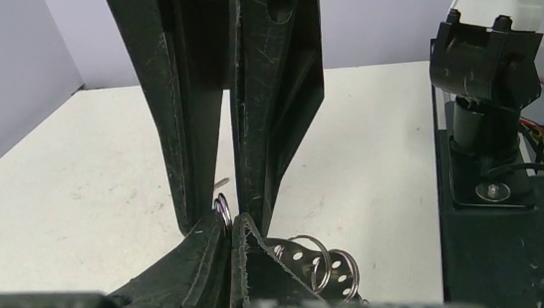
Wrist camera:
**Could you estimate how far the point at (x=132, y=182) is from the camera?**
58.4 cm

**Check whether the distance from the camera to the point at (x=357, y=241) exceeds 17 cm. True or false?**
true

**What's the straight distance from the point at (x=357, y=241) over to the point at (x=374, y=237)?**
1.7 cm

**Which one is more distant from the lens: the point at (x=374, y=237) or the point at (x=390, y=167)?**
the point at (x=390, y=167)

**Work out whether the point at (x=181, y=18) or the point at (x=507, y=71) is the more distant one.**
the point at (x=507, y=71)

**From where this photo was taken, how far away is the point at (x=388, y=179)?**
49.1 cm

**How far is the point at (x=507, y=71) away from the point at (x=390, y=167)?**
15.9 cm

